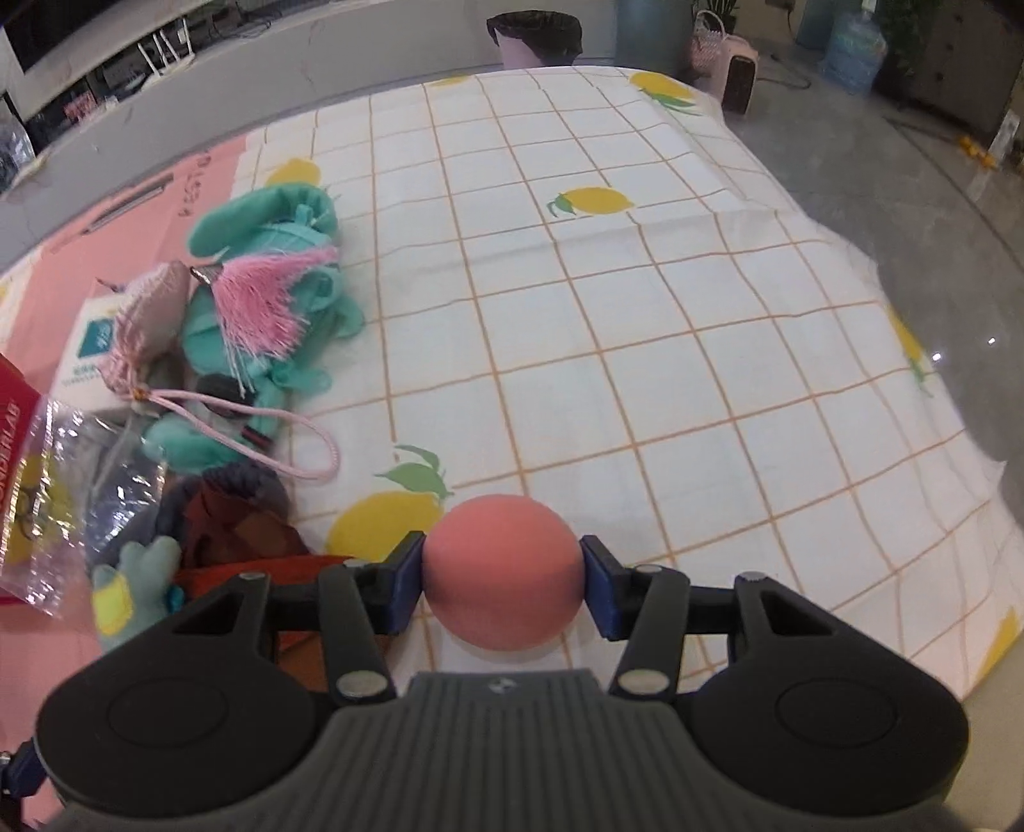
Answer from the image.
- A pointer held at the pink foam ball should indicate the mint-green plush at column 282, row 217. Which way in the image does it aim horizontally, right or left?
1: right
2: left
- 2
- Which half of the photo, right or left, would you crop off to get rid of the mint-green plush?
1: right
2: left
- 2
